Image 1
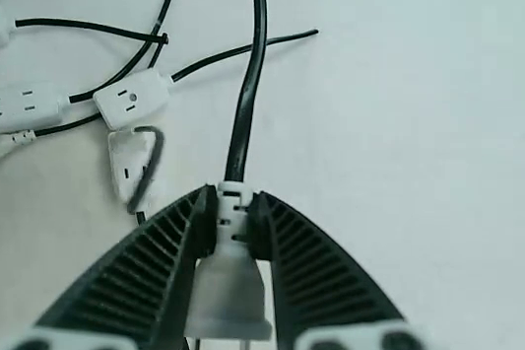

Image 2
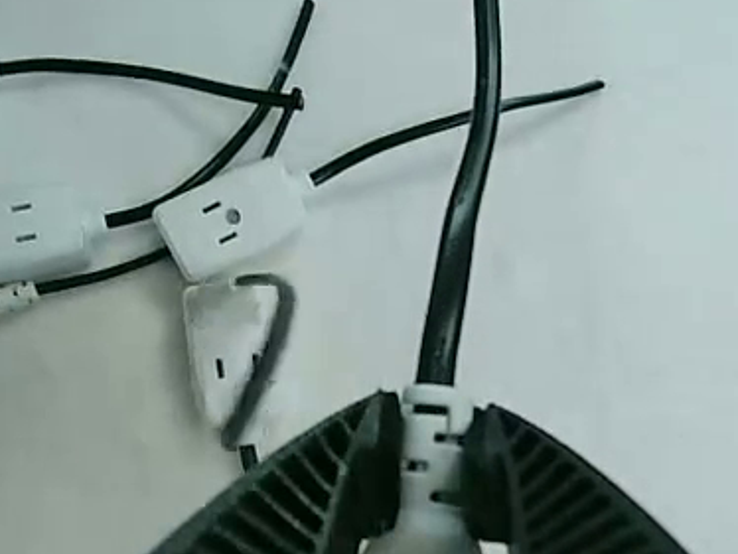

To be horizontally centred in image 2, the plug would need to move right.
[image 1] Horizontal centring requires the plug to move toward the right.
